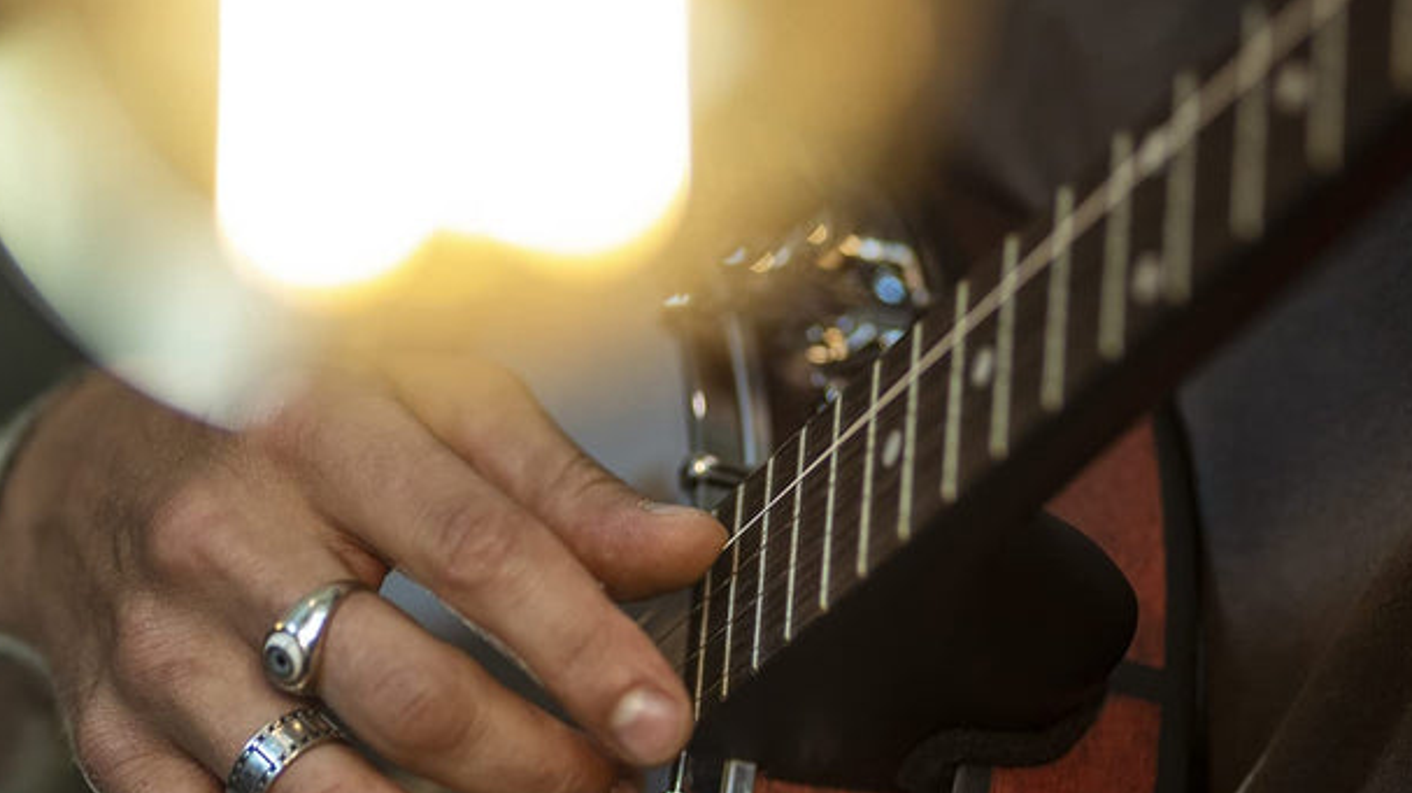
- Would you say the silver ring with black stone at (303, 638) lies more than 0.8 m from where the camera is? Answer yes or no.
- no
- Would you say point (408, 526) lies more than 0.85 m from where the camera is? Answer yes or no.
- no
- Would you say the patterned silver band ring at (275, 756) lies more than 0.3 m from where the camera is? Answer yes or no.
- yes
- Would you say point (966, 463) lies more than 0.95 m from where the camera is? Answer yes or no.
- no
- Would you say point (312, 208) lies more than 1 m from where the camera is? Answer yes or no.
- no
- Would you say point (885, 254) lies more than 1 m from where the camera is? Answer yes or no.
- no
